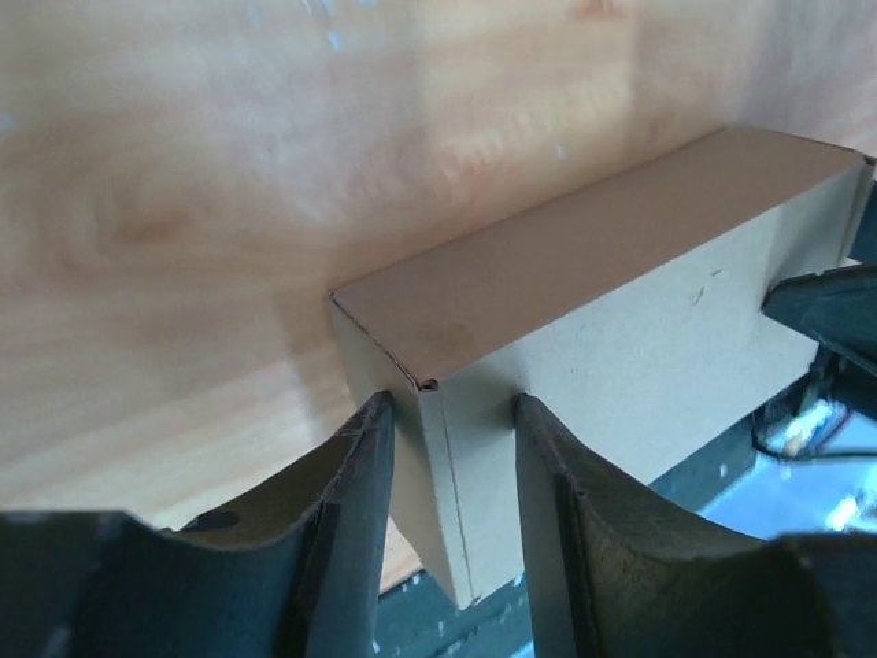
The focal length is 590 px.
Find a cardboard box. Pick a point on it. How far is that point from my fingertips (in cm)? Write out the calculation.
Where the fingertips would meet: pixel (454, 404), depth ~ 14.9 cm
Cardboard box: pixel (584, 307), depth ~ 14.7 cm
Ahead = object depth - fingertip depth = 14.7 - 14.9 = -0.2 cm
Right of the fingertips ~ 3.2 cm
Down from the fingertips ~ -2.4 cm
Distance = sqrt(ahead**2 + right**2 + down**2) = sqrt((-0.2)**2 + 3.2**2 + (-2.4)**2) = 4.0 cm
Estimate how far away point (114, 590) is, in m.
0.032
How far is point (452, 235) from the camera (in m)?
0.177
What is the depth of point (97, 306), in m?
0.128
